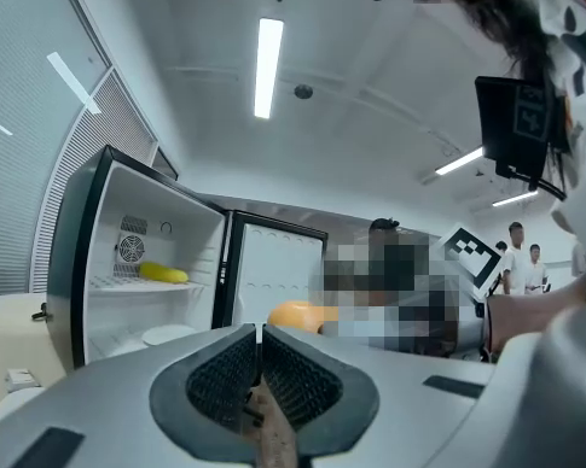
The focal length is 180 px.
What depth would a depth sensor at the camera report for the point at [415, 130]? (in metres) 3.07
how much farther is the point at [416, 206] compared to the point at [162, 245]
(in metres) 3.44
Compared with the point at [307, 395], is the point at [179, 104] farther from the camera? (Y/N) Y
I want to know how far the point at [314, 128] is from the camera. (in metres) 3.20
